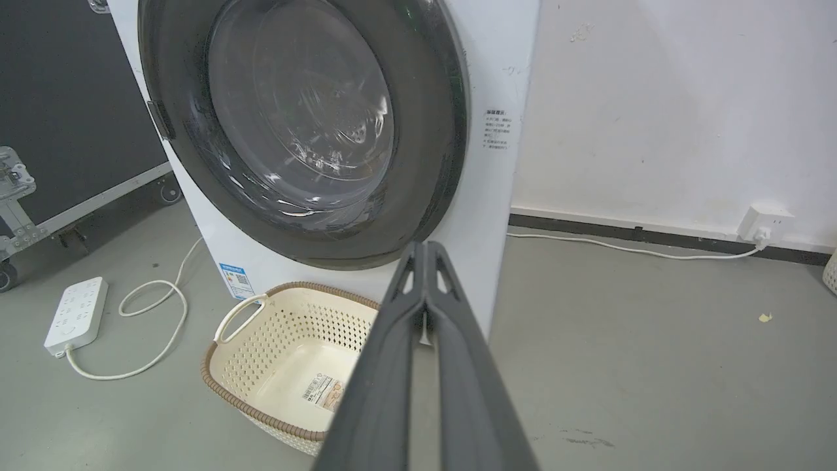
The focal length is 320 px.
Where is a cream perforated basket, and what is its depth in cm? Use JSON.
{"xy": [277, 368], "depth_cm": 64.3}
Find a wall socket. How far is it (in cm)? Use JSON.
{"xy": [768, 218], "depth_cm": 80.0}
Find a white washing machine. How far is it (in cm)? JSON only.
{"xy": [335, 105], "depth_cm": 46.6}
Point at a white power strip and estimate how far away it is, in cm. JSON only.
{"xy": [74, 329], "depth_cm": 71.1}
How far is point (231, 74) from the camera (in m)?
0.475
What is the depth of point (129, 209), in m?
1.255
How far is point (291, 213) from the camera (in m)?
0.536
